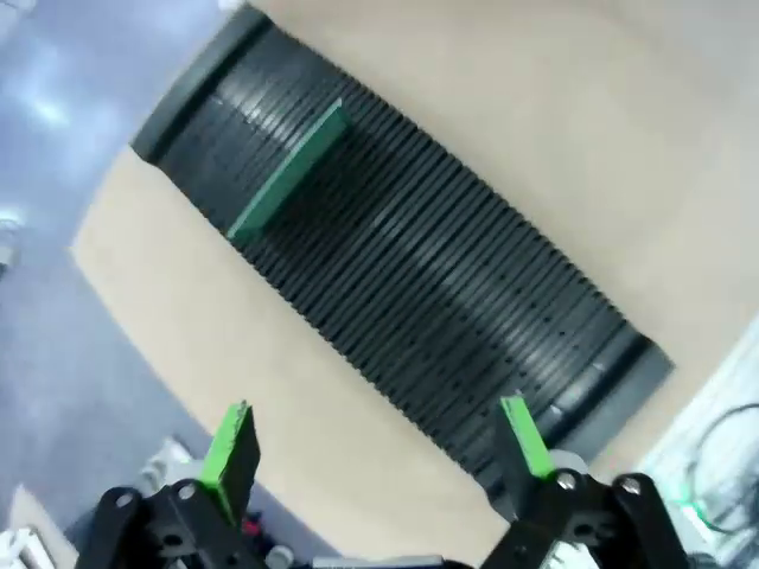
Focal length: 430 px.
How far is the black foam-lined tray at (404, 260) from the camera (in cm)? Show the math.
True size ≈ 17.6 cm
Opposite edges: (324, 336), (475, 174)
Apparent size = √((475 - 324)² + (336 - 174)²) = 221 px
Depth = focal length · true size / apparent size = 430 · 17.6 / 221 = 34.2 cm
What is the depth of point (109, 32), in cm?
143.9
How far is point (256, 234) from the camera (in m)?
0.346
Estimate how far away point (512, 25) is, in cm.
32.7
